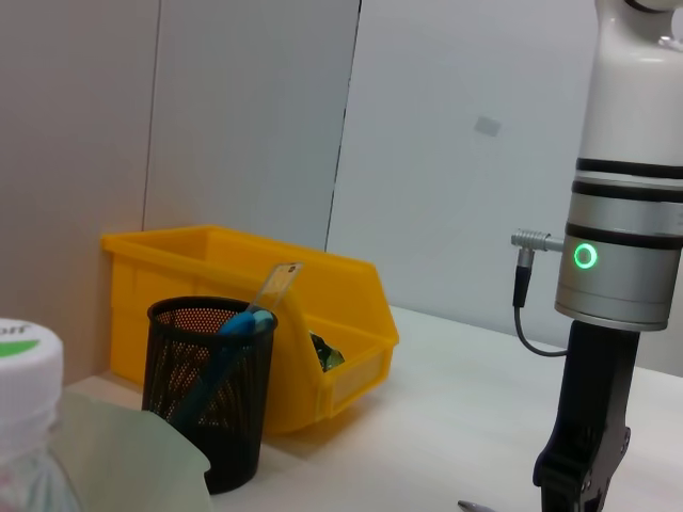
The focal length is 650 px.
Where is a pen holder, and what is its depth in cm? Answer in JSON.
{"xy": [205, 376], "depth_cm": 39.4}
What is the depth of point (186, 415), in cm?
39.9
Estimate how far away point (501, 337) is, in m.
0.844
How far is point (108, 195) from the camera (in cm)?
52.6
